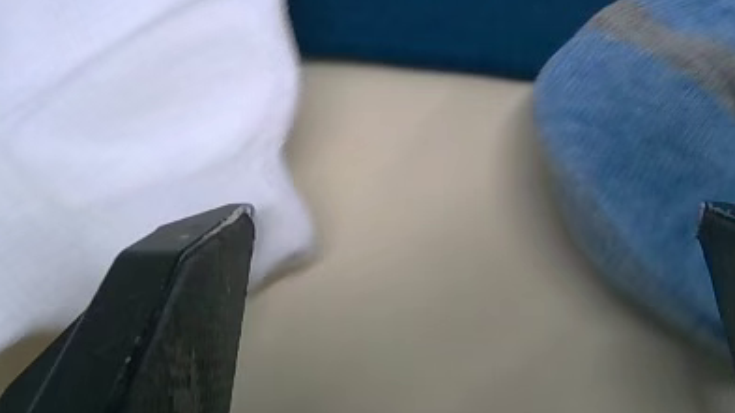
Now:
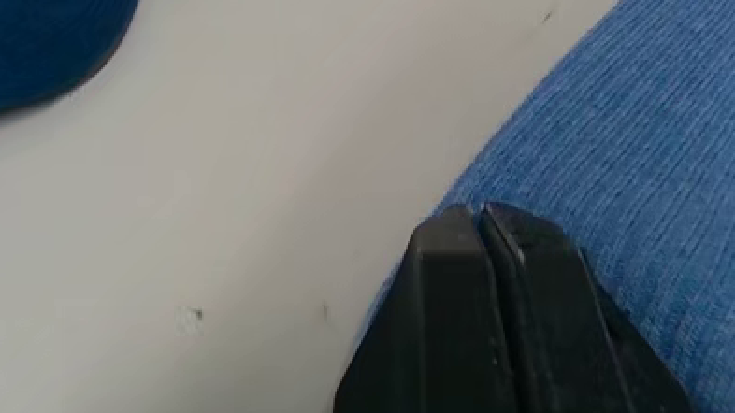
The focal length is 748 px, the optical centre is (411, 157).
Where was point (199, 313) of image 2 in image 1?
out of view
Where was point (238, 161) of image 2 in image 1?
out of view
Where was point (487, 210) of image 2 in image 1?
on the gripper
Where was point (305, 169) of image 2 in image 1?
out of view
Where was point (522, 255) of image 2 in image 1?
on the gripper
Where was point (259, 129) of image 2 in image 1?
out of view
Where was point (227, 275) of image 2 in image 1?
out of view
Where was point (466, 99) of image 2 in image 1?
out of view
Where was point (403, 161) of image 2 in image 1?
out of view
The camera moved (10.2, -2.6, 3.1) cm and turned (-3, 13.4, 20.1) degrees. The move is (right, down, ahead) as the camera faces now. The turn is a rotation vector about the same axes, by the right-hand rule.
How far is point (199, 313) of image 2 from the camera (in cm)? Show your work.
Match in image 1: out of view, so can't triangulate
Estimated depth: about 10.0 cm
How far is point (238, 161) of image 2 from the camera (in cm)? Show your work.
Match in image 1: out of view, so can't triangulate
Estimated depth: about 11.5 cm
